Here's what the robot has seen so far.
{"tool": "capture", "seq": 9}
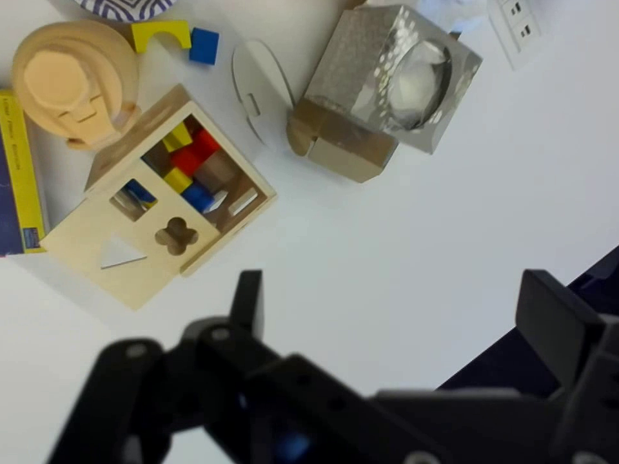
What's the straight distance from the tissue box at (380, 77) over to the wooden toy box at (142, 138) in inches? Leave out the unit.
9

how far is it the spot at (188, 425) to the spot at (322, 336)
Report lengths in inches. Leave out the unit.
26

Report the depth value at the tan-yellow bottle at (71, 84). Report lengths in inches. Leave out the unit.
12

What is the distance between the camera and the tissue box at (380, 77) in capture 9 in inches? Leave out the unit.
18

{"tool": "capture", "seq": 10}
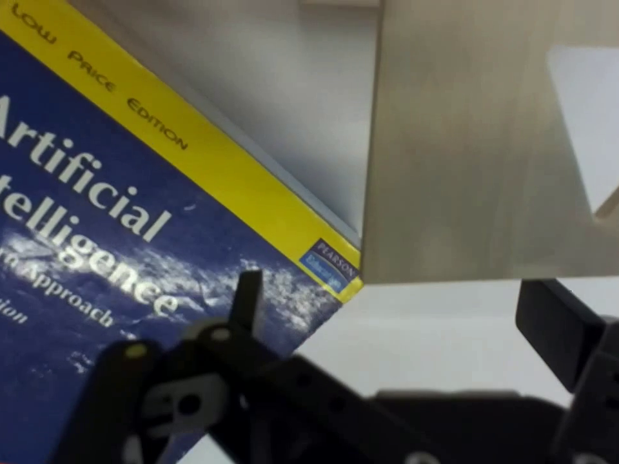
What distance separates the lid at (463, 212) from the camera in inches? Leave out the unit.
5

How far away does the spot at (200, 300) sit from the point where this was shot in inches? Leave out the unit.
8

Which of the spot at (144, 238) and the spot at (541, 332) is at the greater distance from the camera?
spot at (144, 238)

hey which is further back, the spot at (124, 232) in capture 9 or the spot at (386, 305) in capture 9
spot at (386, 305) in capture 9

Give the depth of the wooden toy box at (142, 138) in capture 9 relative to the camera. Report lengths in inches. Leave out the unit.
18

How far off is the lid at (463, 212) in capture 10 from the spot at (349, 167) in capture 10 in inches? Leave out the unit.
4

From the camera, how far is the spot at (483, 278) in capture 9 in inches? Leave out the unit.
32

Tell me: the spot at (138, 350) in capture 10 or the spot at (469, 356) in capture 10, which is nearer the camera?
spot at (138, 350) in capture 10

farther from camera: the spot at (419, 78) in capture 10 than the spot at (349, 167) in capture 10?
No.

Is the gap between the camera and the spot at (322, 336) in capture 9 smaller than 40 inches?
Yes.

